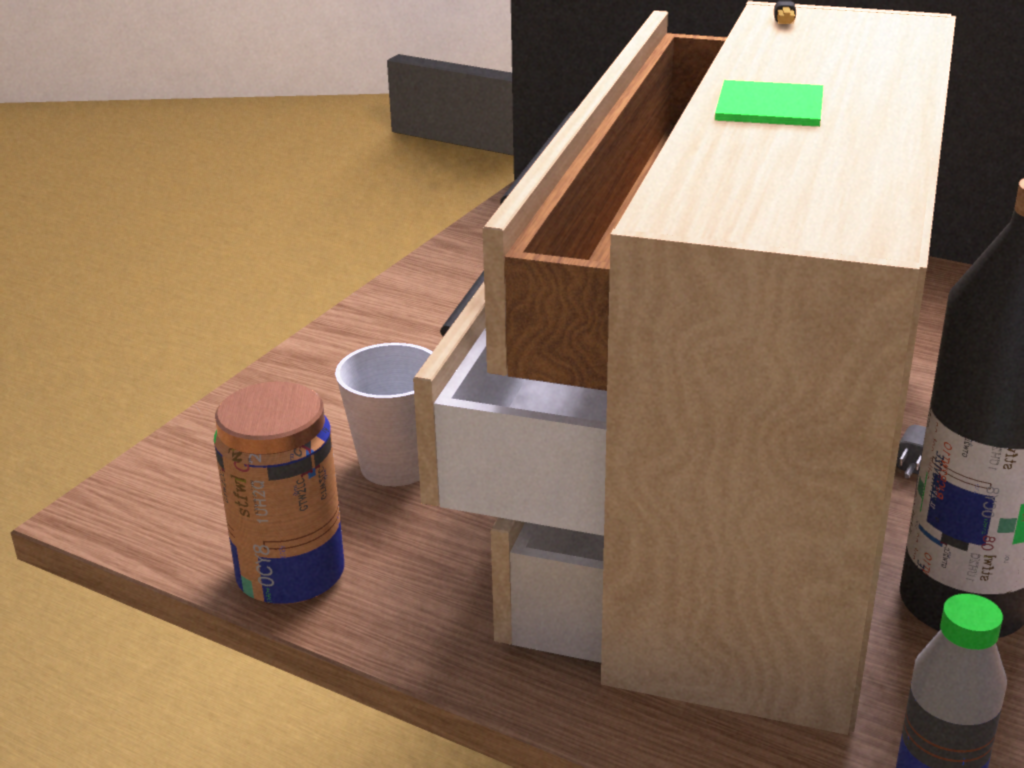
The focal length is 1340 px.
Is the jar at [279, 492] more distant from the camera than 40 centimetres? Write 1 for yes and 0 for no.
=> 1
What's the distance from my viewpoint to the plug at [785, 12]? Answer in a sentence.
=> The plug at [785, 12] lies at roughly 102.1 centimetres from the camera.
Along the viewing direction, how far away is the bottle at [956, 690]? Answer in a sentence.
=> In this image, the depth of the bottle at [956, 690] is roughly 72.0 centimetres.
Figure out whether the point at [130, 225] or the point at [477, 281] is nearer the camera. Answer in a sentence.
=> Weighing the point at [477, 281] against the point at [130, 225] for camera distance, the nearer is the point at [477, 281].
